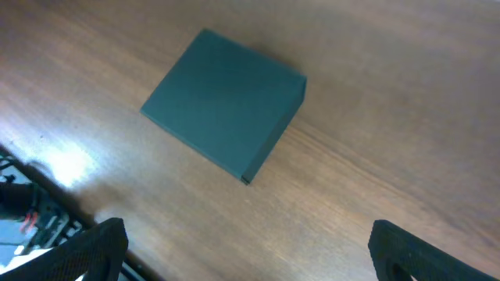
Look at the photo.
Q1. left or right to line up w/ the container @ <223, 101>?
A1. Hmm, left.

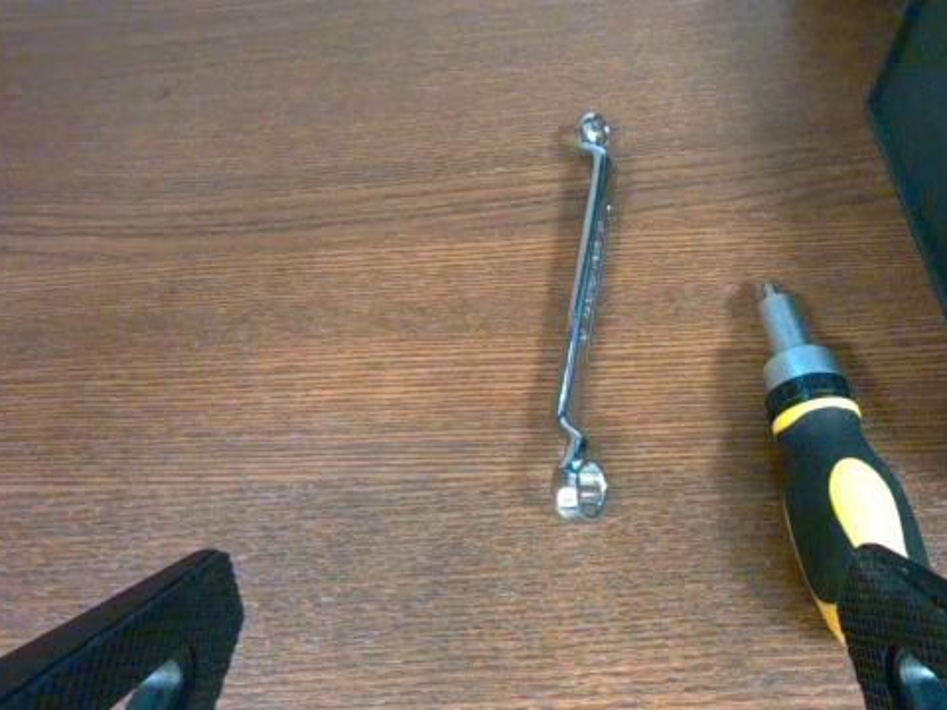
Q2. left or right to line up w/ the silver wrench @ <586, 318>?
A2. Hmm, right.

